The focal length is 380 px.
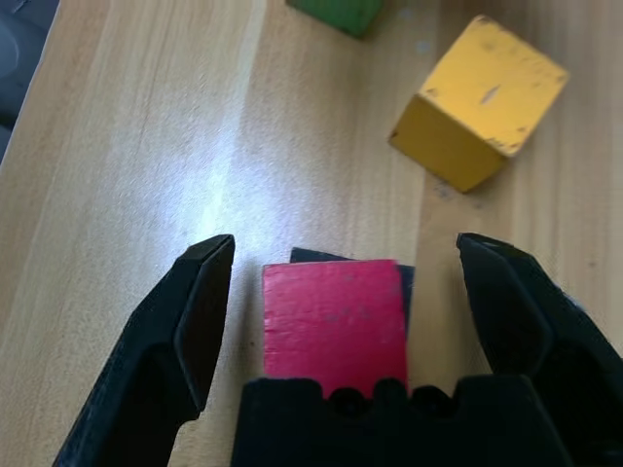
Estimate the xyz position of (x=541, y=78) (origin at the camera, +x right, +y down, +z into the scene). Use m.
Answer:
(0.080, -0.052, 0.128)

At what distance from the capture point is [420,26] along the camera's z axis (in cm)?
17.3

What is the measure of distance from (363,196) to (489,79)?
0.196 feet

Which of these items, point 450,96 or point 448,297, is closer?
point 450,96

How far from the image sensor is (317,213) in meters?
0.153

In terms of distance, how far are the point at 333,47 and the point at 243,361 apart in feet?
0.450

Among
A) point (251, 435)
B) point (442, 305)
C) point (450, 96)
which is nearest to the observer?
point (251, 435)

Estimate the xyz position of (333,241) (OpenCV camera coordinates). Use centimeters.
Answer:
(1.1, 0.4, 15.1)

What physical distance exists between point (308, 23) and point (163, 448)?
0.169 m

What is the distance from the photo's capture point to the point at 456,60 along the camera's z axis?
5.01 inches

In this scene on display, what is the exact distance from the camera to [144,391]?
74mm

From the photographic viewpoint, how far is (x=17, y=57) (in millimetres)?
312

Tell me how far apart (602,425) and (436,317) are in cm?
7.8

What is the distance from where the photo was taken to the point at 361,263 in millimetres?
110

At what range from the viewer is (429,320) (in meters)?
0.145

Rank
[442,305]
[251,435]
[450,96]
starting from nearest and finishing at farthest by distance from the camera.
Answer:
[251,435], [450,96], [442,305]

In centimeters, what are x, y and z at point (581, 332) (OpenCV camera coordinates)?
(5.5, 2.0, 7.6)

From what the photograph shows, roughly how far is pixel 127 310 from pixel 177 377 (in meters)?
0.071

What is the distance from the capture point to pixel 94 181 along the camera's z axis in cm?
15.2

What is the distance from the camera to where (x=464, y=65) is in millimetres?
127

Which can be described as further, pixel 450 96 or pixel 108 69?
pixel 108 69

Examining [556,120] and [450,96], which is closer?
[450,96]

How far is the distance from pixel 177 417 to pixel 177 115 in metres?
0.119
